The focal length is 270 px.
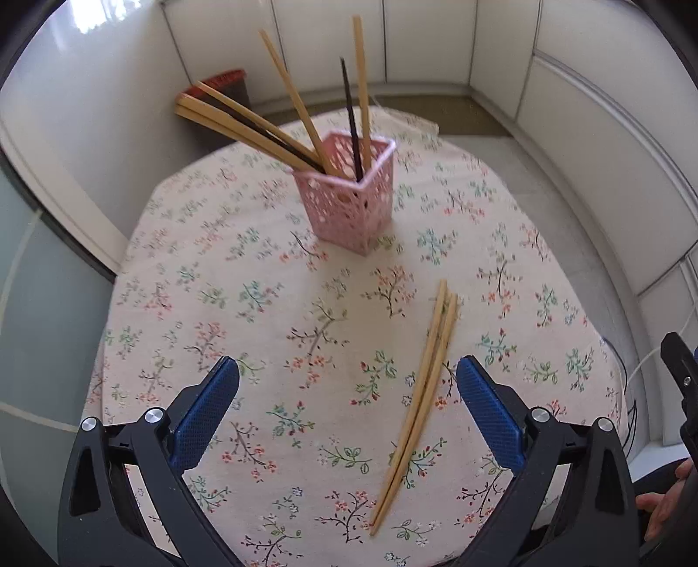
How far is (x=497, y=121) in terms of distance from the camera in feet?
2.870

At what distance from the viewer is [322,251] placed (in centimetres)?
29.6

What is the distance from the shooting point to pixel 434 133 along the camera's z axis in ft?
1.619

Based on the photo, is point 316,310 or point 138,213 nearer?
point 316,310

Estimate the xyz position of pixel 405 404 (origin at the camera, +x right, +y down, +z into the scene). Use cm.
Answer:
(4.9, 10.3, 21.4)

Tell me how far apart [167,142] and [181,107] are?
780 mm

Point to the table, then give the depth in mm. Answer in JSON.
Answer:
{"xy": [183, 279], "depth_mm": 296}

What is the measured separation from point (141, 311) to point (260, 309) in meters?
0.187

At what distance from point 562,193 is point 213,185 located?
982 mm

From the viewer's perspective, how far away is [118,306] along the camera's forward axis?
0.945 ft

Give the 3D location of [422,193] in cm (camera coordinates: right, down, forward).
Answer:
(9.4, -11.8, 32.5)

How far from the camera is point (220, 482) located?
184 mm

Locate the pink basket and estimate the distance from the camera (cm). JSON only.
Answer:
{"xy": [349, 205], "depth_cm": 22.6}

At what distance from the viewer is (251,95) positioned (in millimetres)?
880

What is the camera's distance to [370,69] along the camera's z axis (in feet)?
2.825

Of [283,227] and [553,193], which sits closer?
[283,227]

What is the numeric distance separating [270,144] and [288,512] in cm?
31.4

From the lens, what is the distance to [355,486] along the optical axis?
182 mm

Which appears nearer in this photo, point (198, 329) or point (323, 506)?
point (323, 506)
